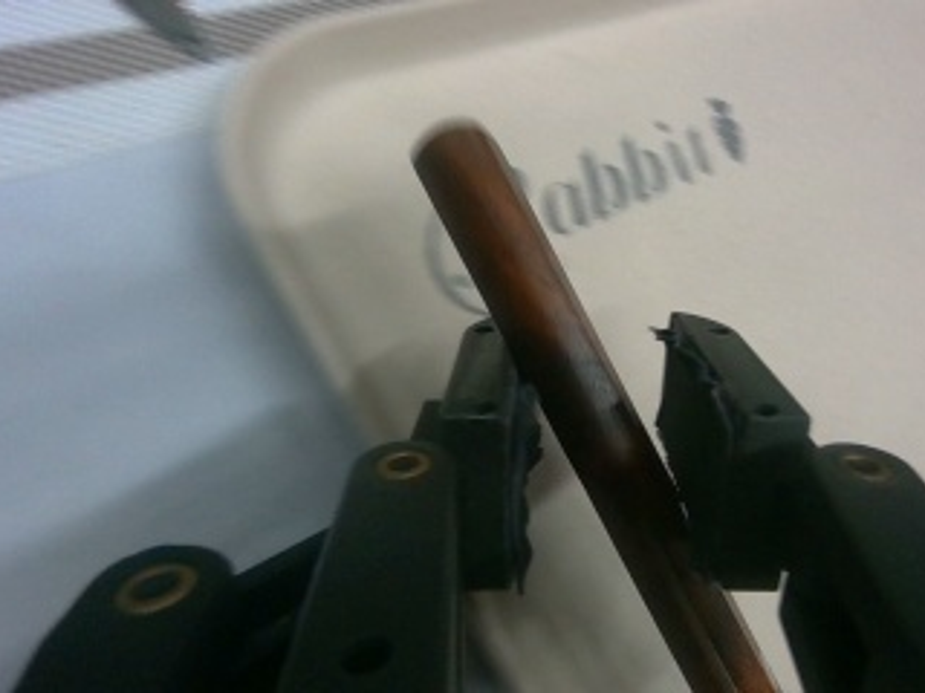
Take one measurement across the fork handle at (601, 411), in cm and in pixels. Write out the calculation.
True size: about 1.2 cm
Edges: (555, 435), (630, 397)
Apparent size = sqrt((630 - 555)^2 + (435 - 397)^2) = 84 px
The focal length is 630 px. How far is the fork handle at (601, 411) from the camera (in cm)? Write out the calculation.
Depth = focal length * true size / apparent size = 630 * 1.2 / 84 = 9.0 cm
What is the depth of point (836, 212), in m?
0.18
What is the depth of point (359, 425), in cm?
10.5
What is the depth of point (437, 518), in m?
0.06
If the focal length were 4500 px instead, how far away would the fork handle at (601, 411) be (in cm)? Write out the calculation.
Depth = focal length * true size / apparent size = 4500 * 1.2 / 84 = 64.3 cm
